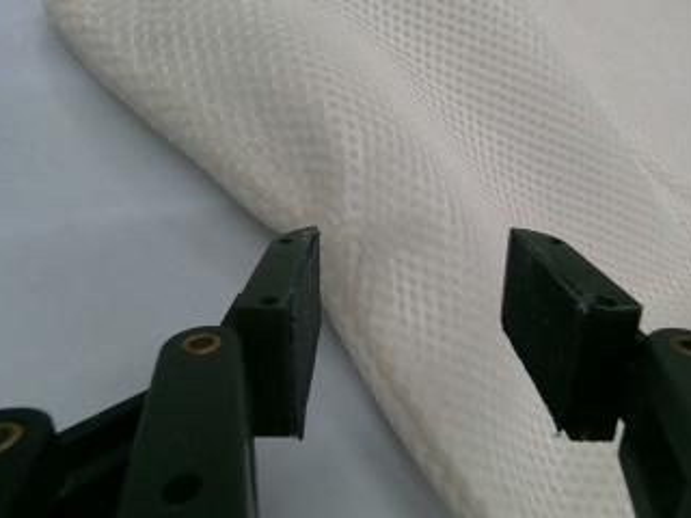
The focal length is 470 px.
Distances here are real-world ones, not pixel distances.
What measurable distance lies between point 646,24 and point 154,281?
33.6 cm

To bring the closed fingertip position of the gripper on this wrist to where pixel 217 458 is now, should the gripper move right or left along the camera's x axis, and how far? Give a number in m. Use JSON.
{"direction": "left", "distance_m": 0.029}

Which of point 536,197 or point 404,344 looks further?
point 536,197

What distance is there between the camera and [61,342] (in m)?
0.131

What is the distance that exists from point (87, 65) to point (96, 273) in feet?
0.244

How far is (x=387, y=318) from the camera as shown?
13.9cm

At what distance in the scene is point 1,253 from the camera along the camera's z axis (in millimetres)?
135

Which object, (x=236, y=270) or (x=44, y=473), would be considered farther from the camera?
(x=236, y=270)

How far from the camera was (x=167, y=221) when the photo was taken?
15.1 cm

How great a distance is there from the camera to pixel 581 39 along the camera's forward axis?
0.868 feet

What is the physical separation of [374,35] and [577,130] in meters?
0.102

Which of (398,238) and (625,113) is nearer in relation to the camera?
(398,238)

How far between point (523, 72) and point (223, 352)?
7.67 inches

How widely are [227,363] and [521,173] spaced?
6.87 inches

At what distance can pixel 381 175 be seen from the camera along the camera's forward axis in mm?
149

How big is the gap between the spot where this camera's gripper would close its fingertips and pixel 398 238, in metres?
0.034

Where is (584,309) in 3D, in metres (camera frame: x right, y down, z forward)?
(0.038, 0.008, 0.072)

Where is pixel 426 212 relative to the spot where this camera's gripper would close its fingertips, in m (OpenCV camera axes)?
(0.010, -0.017, 0.036)

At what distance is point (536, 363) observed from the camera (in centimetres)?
8.9

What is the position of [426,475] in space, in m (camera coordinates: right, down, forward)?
(0.025, 0.067, 0.143)

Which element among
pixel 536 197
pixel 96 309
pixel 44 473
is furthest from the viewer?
pixel 536 197

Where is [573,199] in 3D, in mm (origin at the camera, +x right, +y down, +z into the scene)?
(103, -27, 207)

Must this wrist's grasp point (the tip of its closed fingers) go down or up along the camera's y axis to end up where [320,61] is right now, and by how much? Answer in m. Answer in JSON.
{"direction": "up", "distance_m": 0.067}

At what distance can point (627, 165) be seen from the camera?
0.216 metres

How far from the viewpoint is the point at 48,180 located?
0.146 m

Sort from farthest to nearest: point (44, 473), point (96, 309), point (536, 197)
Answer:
point (536, 197) → point (96, 309) → point (44, 473)

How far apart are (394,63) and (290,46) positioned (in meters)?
0.059
